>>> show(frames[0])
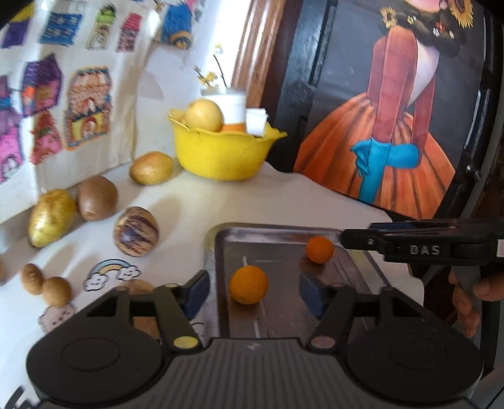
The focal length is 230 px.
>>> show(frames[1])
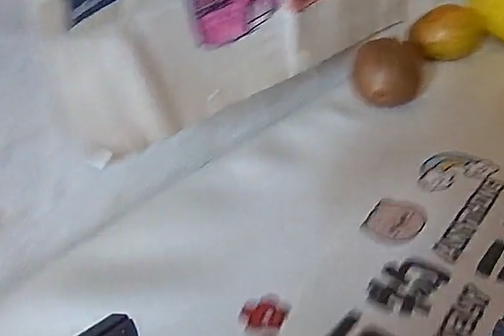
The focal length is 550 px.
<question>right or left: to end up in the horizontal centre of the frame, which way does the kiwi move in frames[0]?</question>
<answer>right</answer>
